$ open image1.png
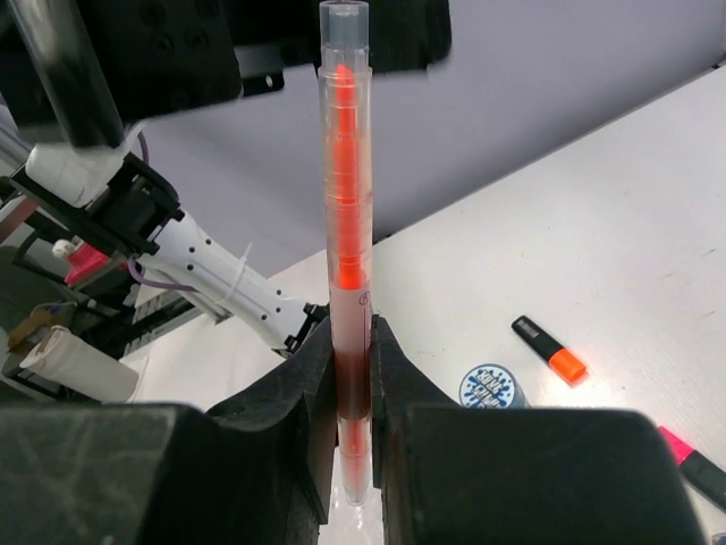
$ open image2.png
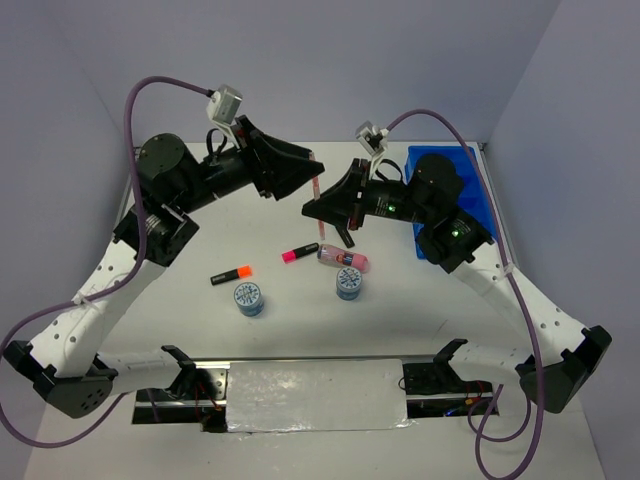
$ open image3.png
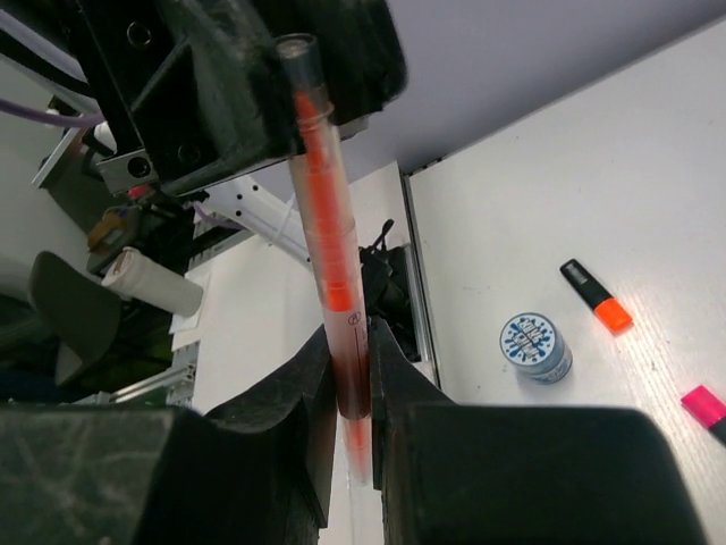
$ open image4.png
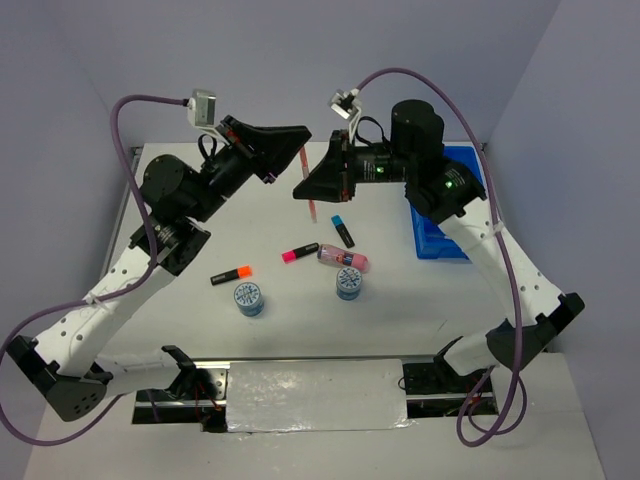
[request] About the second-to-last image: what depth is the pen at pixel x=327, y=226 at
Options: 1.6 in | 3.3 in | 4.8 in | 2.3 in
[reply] 3.3 in
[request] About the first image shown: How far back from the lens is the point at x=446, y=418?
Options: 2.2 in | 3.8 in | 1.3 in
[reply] 1.3 in
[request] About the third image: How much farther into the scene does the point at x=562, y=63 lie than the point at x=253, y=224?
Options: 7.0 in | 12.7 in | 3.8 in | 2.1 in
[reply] 7.0 in
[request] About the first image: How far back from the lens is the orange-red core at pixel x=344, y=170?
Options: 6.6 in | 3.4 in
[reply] 3.4 in
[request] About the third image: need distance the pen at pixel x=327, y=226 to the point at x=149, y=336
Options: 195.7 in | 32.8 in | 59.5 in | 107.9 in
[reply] 107.9 in
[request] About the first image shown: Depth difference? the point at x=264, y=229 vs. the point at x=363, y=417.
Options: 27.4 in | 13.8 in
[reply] 27.4 in
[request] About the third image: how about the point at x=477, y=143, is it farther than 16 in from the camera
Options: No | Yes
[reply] Yes
